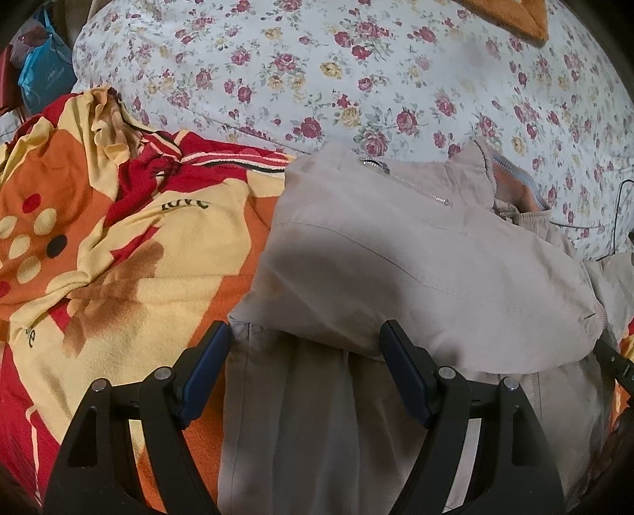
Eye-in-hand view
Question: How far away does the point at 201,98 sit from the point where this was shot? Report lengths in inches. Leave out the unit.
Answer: 9.8

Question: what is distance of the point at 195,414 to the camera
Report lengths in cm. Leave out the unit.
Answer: 6.6

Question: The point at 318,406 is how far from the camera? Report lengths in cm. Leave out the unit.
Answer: 9.8

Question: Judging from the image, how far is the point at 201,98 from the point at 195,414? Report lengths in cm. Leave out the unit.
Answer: 33.8

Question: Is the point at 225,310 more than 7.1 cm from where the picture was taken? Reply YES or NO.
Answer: YES

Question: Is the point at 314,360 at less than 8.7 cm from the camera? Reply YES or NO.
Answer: NO

